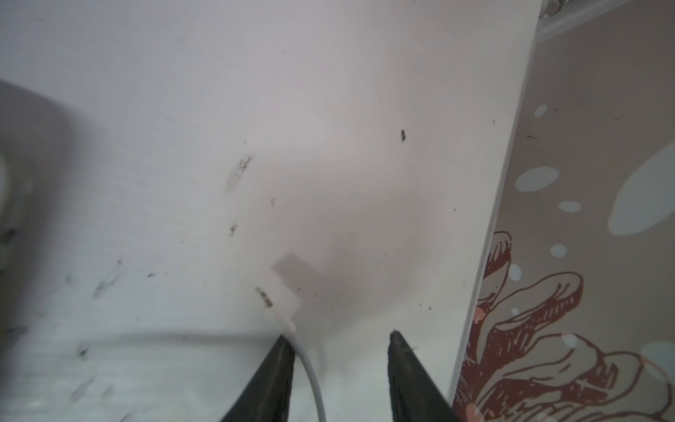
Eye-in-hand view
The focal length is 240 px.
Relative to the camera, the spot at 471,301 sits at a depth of 5in.
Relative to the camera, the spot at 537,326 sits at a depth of 7in.
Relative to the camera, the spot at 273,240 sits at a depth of 3in.
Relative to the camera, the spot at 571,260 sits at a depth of 7in.
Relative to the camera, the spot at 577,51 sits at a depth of 8in.
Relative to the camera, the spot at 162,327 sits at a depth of 3in.
